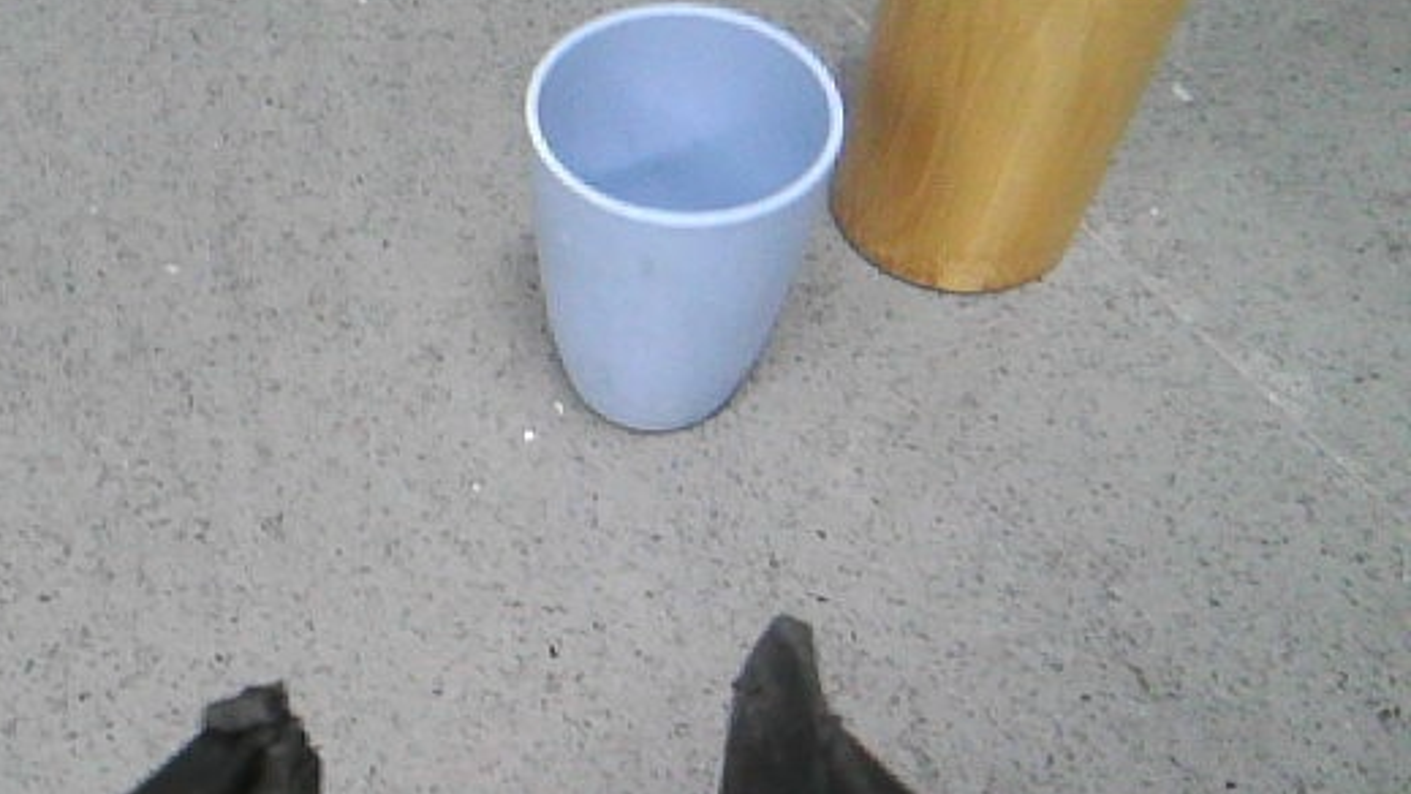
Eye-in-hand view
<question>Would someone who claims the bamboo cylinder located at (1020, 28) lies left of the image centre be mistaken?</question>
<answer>yes</answer>
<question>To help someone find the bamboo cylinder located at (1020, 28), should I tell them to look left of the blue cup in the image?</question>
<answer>no</answer>
